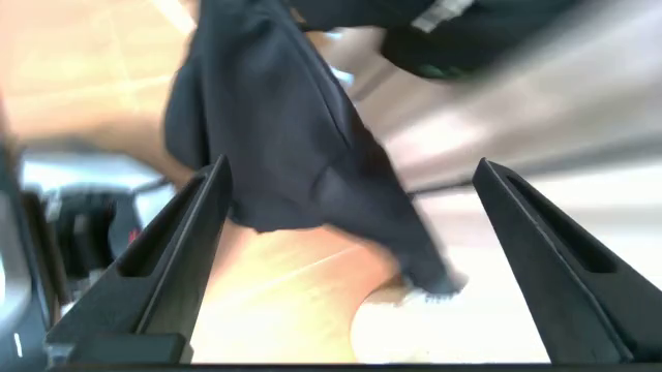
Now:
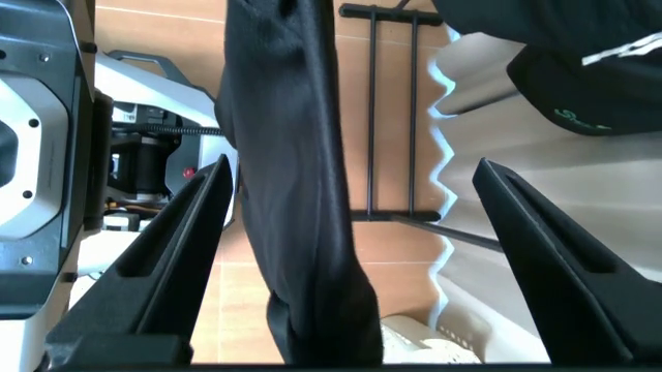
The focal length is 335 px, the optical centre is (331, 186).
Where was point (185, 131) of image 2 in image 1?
[117, 198]
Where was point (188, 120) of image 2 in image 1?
[117, 186]
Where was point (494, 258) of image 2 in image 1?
[434, 208]
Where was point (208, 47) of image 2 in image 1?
[114, 114]
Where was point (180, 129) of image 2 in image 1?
[111, 199]
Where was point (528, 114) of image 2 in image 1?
[410, 80]
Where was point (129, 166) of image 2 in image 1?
[73, 249]
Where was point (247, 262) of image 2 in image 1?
[223, 299]
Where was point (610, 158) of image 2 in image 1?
[476, 93]
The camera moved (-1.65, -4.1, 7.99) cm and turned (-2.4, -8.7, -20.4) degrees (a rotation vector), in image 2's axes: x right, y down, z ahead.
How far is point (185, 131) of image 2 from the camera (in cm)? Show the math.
Same point in image 1: (117, 198)
Lens distortion: small
With the camera's turn undone = (117, 198) rotated by (2.4, 8.7, 20.4) degrees = (192, 123)
Disparity in y = 123 - 131 = -8 px, too small to triangulate
Estimated depth: about 88.0 cm
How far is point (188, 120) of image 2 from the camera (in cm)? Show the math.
Same point in image 1: (117, 186)
Lens distortion: small
With the camera's turn undone = (117, 186) rotated by (2.4, 8.7, 20.4) degrees = (195, 112)
Disparity in y = 112 - 120 = -8 px, too small to triangulate
Estimated depth: about 90.0 cm
